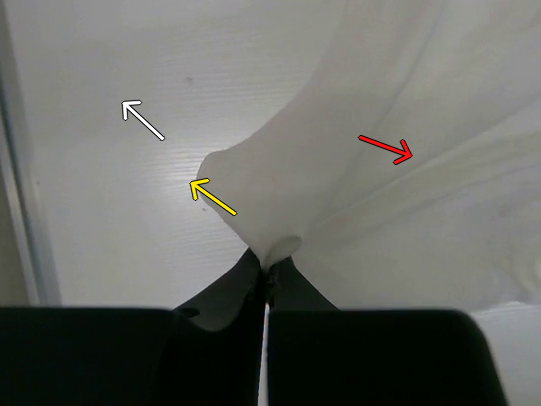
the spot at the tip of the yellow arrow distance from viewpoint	348 millimetres
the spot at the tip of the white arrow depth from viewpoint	345 millimetres
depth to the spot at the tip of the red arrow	310 millimetres
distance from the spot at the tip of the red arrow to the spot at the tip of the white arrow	257 millimetres
